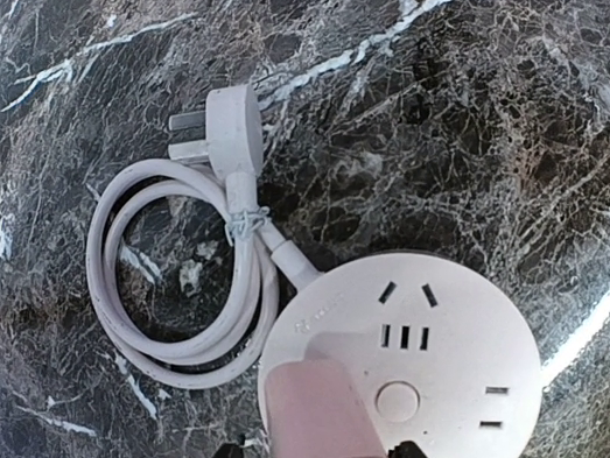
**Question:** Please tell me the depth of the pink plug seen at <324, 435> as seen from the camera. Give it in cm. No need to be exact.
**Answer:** 8

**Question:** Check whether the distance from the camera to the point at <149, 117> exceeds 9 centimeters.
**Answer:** yes

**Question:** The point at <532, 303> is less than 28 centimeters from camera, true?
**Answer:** yes

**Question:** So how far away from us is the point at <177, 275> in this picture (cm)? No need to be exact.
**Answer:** 18

